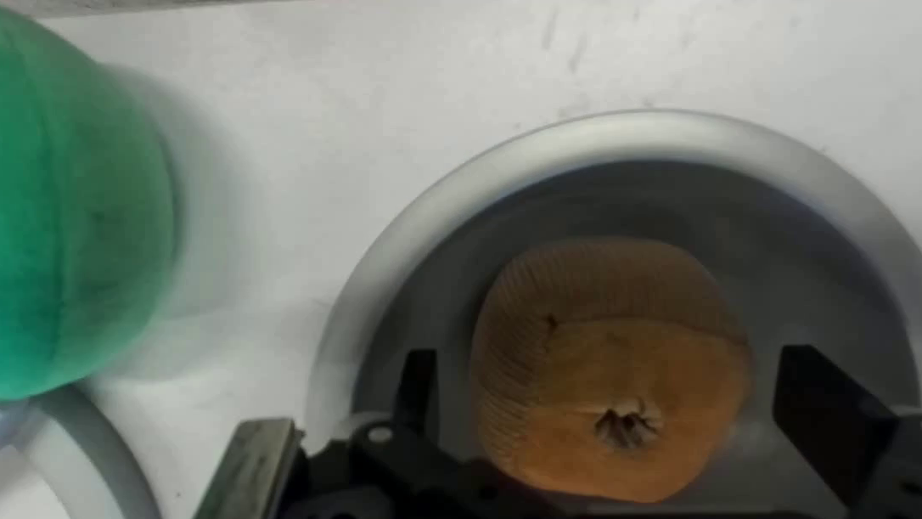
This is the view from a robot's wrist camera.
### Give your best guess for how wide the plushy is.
64 millimeters.

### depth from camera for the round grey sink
138 millimeters.

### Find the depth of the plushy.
138 millimeters.

